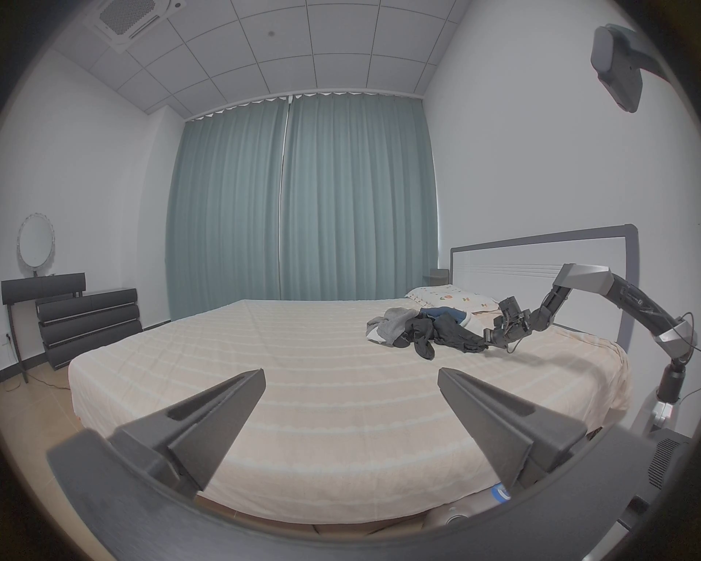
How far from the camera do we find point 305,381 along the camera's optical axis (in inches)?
17.93

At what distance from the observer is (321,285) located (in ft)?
6.329

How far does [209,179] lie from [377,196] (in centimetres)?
201.9

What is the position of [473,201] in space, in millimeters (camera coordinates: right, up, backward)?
(984, 621, -1268)

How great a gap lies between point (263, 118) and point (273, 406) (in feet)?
9.200

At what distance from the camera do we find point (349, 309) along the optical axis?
4.327 ft

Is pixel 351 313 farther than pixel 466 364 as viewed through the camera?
Yes

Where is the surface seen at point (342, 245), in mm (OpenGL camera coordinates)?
(-70, 352, -1907)

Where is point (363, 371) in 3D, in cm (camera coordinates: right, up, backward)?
(4.0, -26.3, -50.8)

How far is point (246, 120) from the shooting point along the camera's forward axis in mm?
1748

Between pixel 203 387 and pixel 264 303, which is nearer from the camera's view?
pixel 203 387

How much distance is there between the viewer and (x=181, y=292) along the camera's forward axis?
1903 millimetres

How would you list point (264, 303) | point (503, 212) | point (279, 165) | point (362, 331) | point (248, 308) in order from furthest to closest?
point (279, 165) → point (264, 303) → point (248, 308) → point (503, 212) → point (362, 331)

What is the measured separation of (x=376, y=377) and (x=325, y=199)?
5.907 feet

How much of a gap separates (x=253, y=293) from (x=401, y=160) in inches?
86.40

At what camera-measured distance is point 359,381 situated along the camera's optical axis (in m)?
0.457

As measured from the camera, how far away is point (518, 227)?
0.850 meters

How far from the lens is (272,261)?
189.2 cm

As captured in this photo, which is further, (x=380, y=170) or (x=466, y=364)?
(x=380, y=170)

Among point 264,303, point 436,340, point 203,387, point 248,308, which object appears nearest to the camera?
point 203,387

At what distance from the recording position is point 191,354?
52.0cm

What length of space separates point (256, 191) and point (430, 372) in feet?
7.257

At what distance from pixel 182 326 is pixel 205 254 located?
4.786 feet
